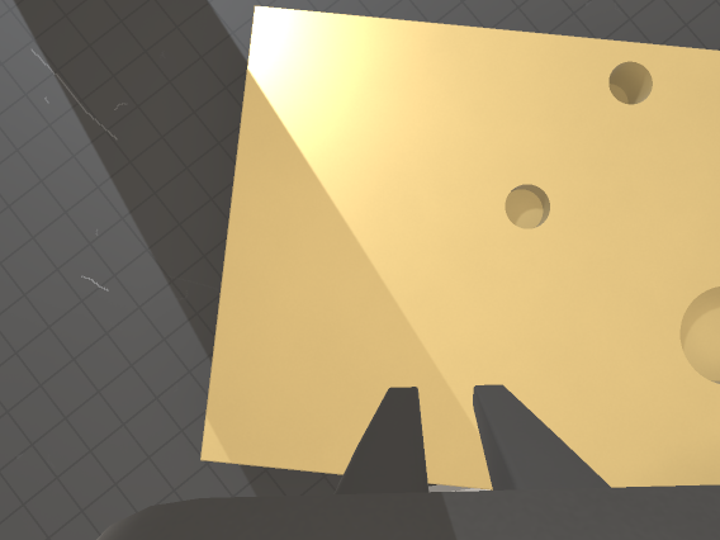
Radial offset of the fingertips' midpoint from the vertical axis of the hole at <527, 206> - 6.1 centimetres
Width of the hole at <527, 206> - 1.5 centimetres
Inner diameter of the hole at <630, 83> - 1.5 centimetres
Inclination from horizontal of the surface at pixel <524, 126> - 0 degrees
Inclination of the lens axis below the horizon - 84 degrees
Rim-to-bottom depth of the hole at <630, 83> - 1.6 centimetres
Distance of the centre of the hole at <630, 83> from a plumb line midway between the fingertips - 11.6 centimetres
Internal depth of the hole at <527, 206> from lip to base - 0.7 centimetres
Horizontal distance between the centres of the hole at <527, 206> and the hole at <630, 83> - 5.5 centimetres
